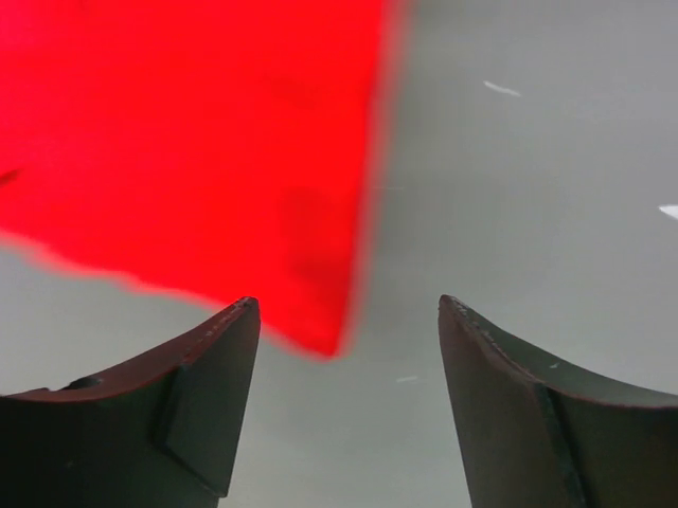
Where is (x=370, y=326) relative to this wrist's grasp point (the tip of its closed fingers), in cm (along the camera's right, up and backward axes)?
(1.2, -1.8, -6.3)

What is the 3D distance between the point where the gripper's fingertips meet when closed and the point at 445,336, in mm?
36

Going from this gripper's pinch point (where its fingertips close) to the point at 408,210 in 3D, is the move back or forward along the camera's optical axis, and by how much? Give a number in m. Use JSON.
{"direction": "forward", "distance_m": 0.044}

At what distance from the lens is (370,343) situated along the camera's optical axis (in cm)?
21.4

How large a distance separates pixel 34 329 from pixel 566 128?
1.138ft

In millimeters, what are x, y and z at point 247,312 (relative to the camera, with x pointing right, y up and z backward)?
(-31, -19, -133)

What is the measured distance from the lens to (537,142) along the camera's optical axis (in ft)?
0.565

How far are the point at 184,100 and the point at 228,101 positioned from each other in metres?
0.026

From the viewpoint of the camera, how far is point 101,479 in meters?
0.061

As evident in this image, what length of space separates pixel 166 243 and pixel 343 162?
0.117 metres

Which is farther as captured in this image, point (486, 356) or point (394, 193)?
point (394, 193)

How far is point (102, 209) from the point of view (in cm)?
24.7

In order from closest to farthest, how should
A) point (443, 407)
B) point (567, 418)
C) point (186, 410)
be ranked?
point (567, 418), point (186, 410), point (443, 407)

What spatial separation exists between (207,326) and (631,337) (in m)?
0.174

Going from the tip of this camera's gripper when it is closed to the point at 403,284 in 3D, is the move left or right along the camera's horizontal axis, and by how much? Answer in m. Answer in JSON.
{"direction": "right", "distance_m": 0.028}

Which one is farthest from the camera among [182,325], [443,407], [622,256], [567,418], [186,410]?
[182,325]

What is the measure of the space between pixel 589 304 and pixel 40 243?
0.320 metres

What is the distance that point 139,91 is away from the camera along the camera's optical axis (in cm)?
22.3

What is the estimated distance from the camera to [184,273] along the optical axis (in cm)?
23.9

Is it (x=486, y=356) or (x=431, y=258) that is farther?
(x=431, y=258)

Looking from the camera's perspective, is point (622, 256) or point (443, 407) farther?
point (443, 407)

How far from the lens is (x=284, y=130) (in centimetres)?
20.3

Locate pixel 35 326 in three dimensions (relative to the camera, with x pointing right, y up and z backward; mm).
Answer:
(-216, -50, -286)

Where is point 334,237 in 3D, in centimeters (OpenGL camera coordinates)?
(-0.5, 0.9, -20.7)

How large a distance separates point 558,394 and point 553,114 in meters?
0.141

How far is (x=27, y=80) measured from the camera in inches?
9.57

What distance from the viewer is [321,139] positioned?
19.8 centimetres
